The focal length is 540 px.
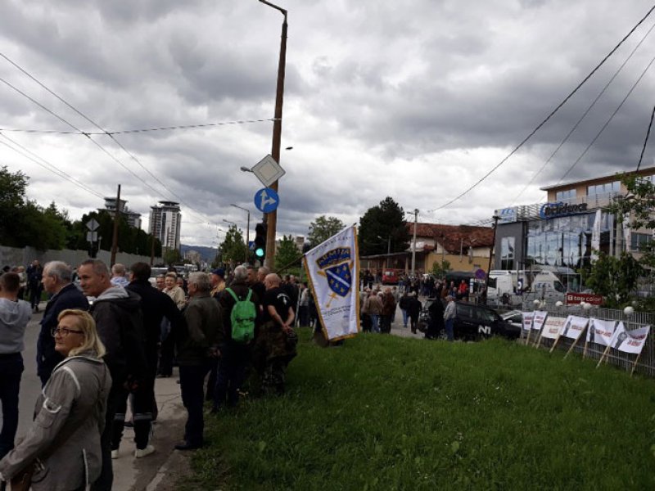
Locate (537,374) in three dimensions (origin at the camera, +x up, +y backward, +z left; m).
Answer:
(-2.23, -9.36, -3.64)

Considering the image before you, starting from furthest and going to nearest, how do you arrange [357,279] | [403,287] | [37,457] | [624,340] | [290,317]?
1. [403,287]
2. [624,340]
3. [357,279]
4. [290,317]
5. [37,457]

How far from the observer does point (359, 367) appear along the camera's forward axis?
945 centimetres

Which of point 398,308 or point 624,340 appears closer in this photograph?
point 624,340

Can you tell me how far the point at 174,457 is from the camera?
5570 mm

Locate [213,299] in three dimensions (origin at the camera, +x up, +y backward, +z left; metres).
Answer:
(-0.61, -6.16, 1.30)

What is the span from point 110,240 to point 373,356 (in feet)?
216

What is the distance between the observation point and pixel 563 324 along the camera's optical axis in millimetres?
14570

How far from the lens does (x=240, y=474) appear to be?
4914 mm

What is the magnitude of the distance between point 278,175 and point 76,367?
883 cm

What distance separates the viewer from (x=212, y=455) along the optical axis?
5566 mm

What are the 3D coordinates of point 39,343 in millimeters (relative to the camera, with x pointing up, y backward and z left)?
(-842, -4648, 2477)

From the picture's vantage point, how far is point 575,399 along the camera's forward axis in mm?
7660

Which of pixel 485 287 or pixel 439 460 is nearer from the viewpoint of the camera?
pixel 439 460

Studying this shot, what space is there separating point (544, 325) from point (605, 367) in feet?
13.4

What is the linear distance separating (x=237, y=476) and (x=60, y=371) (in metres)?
2.49

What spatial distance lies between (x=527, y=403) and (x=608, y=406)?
3.86 ft

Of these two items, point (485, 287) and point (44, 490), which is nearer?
point (44, 490)

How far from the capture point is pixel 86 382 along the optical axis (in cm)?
298

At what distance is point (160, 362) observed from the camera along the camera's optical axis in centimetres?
1004

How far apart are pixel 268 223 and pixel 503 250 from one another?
54226 millimetres

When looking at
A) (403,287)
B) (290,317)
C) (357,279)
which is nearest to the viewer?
(290,317)

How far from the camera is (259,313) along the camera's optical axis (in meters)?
7.50
